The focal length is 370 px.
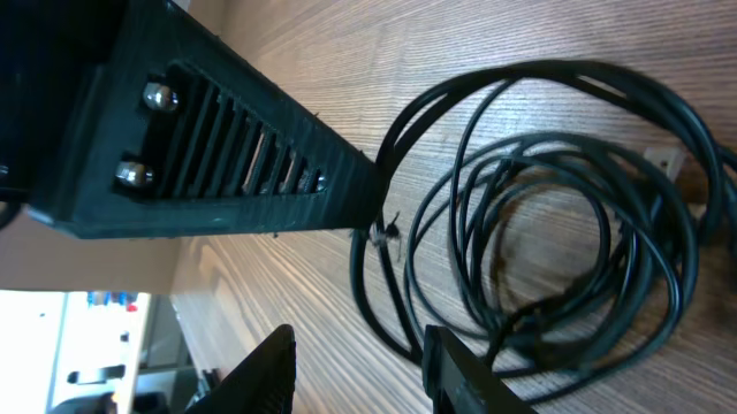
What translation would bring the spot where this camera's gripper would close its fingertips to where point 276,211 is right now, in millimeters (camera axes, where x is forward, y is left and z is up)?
(2, 22, 34)

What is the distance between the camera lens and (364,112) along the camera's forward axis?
0.314 m

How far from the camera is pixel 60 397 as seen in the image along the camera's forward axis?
1952 mm

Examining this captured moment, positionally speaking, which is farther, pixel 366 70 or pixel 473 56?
pixel 366 70

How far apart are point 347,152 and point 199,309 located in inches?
25.48

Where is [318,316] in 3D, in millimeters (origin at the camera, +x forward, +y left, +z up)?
(331, 41, -99)

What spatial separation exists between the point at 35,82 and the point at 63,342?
249.1 cm

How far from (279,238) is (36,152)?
1.088ft

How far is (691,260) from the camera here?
0.125m

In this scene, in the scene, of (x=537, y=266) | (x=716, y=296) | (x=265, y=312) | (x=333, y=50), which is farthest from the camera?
(x=265, y=312)

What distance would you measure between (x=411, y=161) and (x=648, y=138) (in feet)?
0.453

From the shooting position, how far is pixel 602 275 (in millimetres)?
148

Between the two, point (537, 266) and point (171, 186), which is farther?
point (537, 266)

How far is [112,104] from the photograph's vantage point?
9.0 cm

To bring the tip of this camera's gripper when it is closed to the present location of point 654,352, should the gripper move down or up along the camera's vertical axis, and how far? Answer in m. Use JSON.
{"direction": "down", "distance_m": 0.020}

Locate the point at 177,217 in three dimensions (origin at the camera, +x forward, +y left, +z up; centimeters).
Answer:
(9.4, 4.7, -0.3)

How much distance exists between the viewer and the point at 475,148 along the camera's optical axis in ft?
0.712

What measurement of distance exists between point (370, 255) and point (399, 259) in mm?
33

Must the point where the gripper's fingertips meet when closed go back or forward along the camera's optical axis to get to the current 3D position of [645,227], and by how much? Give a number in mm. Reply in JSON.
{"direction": "forward", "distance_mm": 34}

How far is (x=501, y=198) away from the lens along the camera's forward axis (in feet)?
0.646

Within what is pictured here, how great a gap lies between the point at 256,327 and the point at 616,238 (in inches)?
15.44

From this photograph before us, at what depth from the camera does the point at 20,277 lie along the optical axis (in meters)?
0.708

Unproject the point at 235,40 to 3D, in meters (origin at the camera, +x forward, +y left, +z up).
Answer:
(0.679, 0.237, 0.302)

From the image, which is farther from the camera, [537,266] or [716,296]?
[537,266]

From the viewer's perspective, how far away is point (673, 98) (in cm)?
13.7

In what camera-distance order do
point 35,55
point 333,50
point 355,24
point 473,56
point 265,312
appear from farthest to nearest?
1. point 265,312
2. point 333,50
3. point 355,24
4. point 473,56
5. point 35,55

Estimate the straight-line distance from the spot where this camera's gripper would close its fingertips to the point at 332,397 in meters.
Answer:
0.239
